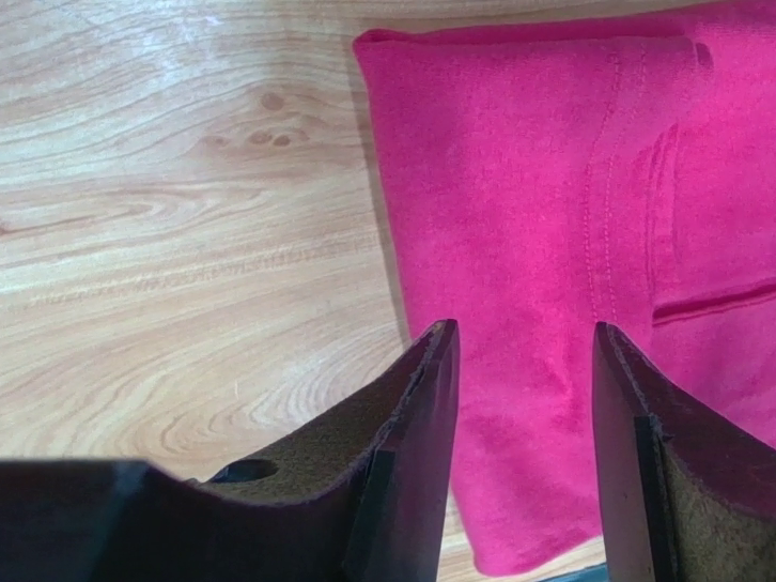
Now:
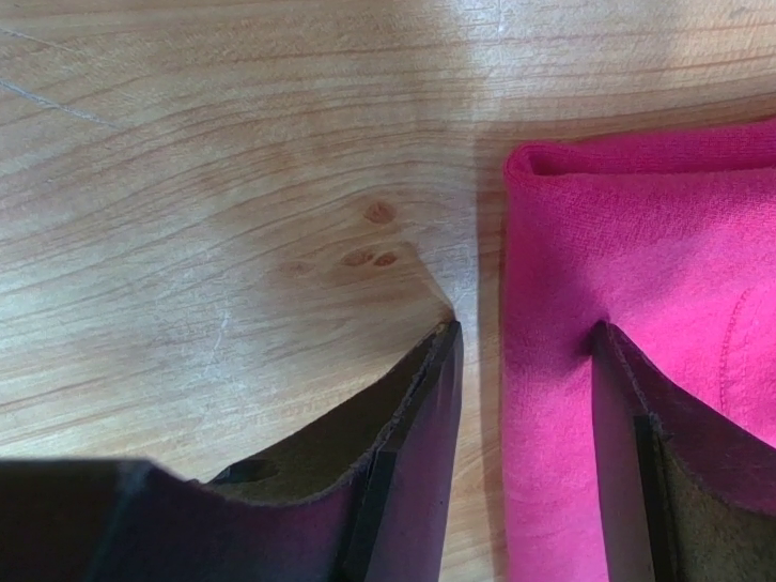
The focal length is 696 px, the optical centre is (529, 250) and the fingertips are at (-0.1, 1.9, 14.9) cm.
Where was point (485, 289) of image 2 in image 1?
[367, 176]
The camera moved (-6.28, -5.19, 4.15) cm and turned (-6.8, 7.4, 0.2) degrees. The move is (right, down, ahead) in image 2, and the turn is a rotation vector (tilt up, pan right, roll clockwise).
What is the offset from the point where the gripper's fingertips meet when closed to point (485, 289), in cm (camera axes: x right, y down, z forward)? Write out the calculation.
In image 1: (367, 176)
Lens distortion: small
Corrected for the turn = (367, 176) rotated by (6.8, -7.4, -0.2) degrees = (264, 87)
Disparity in x = 264 - 485 = -221 px
Pixels from centre = 264 - 529 = -265 px
Depth = (focal length * move right - pixels from centre * move ahead) / disparity = (696 * (-6.28) - (-265) * 4.15) / (-221) = (-4370.88 - (-1099.75)) / (-221) = -3271.13 / (-221) = 14.8 cm
Right of the camera = (x - centre x) * depth / focal length = (485 - 529) * 14.8 / 696 = -0.9 cm
Down from the camera = (y - centre y) * depth / focal length = (289 - 250) * 14.8 / 696 = 0.8 cm
From the fingertips = (right, down, depth) - fingertips = (-0.9, 0.8, 14.8) - (-0.1, 1.9, 14.9) = (-0.8, -1.1, -0.1) cm
If I closed now, would that point be between the fingertips? maybe
